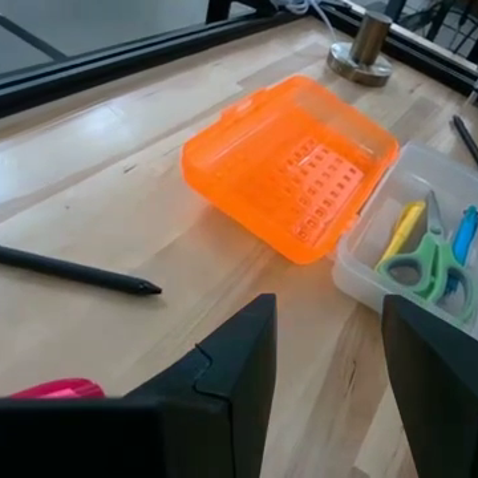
<question>If a caption for this image read 'the green-handled scissors is on the right, the orange lid is on the left', would the caption contain an error?</question>
<answer>No</answer>
<question>Reading the camera's view from left to right, is the gripper reached after the green-handled scissors?</question>
<answer>No</answer>
